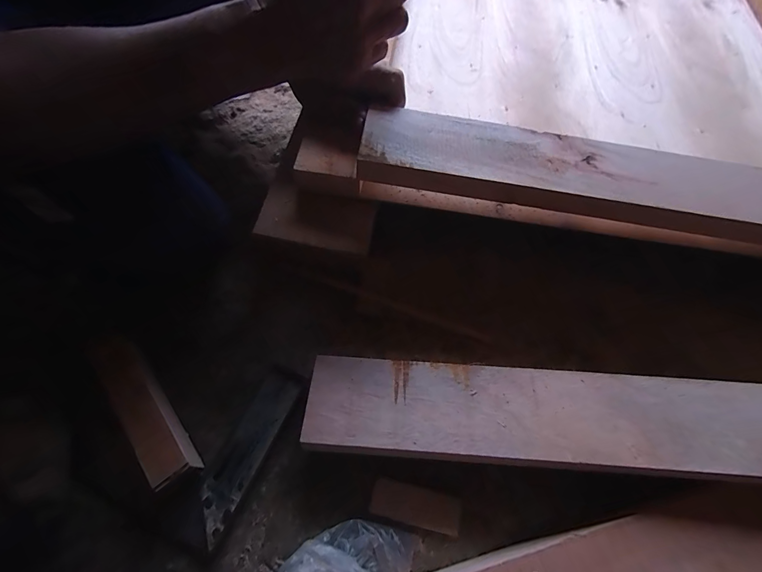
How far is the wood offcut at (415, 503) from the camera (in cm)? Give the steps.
Endpoints: (371, 494), (460, 518)
Actual size ≈ 8.1 cm
Size in the image = √((460 − 371)² + (518 − 494)²) = 92 px
Focal length ≈ 340 px
Depth = focal length × actual size ÷ size in the image = 340 × 8.1 ÷ 92 = 29.9 cm
